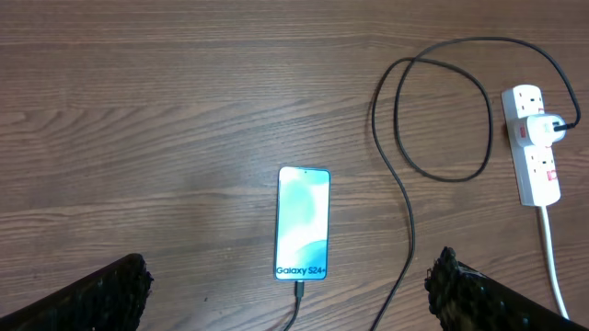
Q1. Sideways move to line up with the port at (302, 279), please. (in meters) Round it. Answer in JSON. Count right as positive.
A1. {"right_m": 0.01}

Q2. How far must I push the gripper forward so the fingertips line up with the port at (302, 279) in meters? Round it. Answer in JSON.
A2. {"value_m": 0.24}

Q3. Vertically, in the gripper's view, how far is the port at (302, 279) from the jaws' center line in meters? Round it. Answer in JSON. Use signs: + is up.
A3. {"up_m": -0.26}

